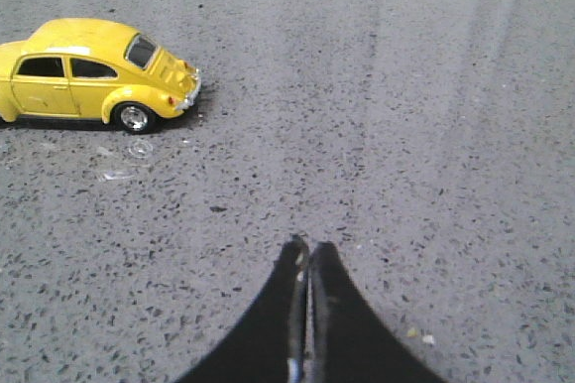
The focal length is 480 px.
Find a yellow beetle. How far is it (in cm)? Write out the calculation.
Position in the image: (80, 68)
Edge pixels: (92, 118), (97, 20)
Span in pixels = √((97 - 92)² + (118 - 20)²) = 98 px
Physical span ≈ 4.6 cm
Depth = focal length · physical span / span in pixels = 480 · 4.6 / 98 = 22.5 cm
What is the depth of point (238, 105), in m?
0.25
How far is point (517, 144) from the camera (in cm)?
22.6
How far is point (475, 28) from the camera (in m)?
0.33
